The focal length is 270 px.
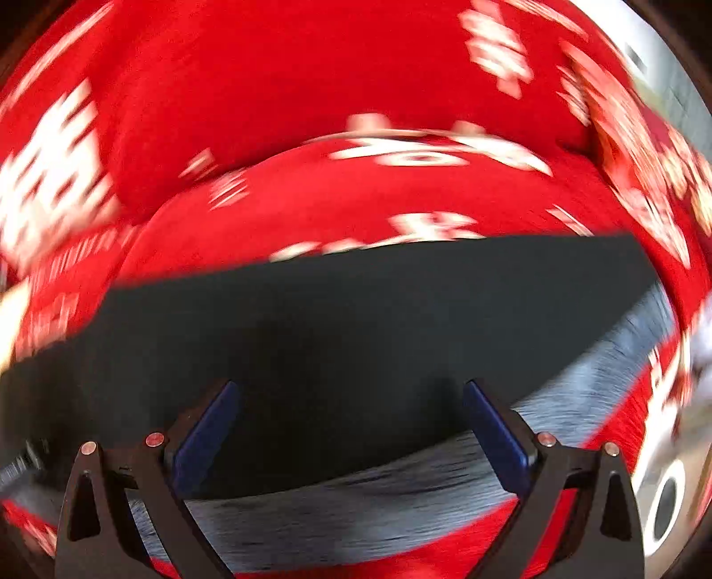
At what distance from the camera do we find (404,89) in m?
0.304

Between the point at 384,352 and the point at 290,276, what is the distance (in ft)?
0.252

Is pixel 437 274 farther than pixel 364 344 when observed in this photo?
Yes

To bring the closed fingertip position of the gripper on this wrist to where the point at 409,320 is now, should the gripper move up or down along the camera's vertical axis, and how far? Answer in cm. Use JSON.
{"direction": "up", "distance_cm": 2.7}

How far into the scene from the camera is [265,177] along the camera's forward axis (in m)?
0.321

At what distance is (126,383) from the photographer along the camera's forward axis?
0.134 m

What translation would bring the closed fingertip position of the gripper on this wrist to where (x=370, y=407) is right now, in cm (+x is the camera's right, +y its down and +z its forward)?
(1.0, 1.6, 0.3)

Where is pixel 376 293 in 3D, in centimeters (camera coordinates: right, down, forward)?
(1.6, -0.6, 16.6)

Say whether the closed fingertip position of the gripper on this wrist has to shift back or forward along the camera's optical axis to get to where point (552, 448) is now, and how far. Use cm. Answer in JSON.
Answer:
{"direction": "back", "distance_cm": 7.1}

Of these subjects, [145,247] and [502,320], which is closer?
[502,320]

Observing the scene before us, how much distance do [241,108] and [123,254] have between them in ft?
0.885

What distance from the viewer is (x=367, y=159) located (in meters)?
0.333

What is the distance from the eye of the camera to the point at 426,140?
1.287ft

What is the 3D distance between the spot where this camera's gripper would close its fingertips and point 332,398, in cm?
1.6

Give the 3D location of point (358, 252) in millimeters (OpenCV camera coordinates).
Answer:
(6, -34, 183)

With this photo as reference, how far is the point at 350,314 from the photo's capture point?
0.523 feet

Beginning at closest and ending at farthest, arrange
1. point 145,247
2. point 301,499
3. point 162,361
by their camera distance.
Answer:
point 301,499
point 162,361
point 145,247

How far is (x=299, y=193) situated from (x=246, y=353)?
0.667ft

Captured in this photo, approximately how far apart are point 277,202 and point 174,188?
21.3 centimetres

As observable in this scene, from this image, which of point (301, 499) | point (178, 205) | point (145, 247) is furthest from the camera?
point (178, 205)

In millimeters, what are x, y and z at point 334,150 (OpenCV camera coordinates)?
(-21, -218, 345)

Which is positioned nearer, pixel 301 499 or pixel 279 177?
pixel 301 499

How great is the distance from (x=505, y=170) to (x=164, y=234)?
48.1 centimetres

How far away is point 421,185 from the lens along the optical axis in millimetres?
280

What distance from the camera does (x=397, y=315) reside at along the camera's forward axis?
15.9 centimetres

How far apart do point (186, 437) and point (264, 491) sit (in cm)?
6.6

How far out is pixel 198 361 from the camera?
0.471 feet
